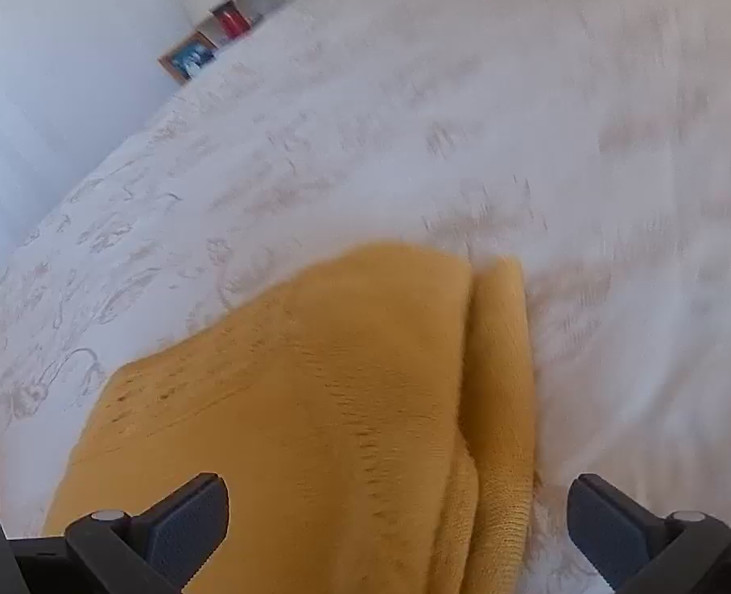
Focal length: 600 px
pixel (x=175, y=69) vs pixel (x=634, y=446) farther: pixel (x=175, y=69)
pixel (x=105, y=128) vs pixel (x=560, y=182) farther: pixel (x=105, y=128)
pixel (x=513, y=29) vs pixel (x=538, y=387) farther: pixel (x=513, y=29)
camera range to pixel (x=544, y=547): 14.0 cm
